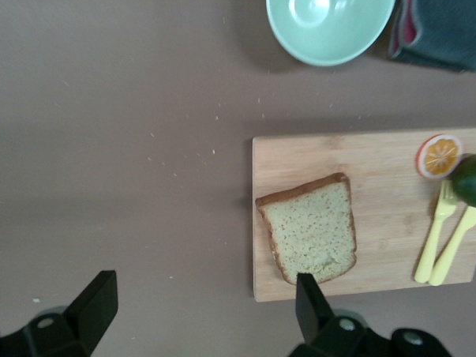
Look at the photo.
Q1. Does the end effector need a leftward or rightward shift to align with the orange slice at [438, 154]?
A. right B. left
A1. A.

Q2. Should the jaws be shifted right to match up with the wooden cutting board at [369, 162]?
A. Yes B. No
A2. A.

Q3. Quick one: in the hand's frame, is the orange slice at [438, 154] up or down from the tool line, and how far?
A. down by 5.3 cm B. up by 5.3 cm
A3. B.

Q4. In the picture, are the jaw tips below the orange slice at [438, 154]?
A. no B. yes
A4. B.

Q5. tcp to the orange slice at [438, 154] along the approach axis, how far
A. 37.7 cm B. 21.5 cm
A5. B.

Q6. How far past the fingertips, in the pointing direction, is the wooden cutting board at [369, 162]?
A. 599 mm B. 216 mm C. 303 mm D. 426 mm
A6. B.

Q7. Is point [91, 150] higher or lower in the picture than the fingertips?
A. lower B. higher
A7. B.

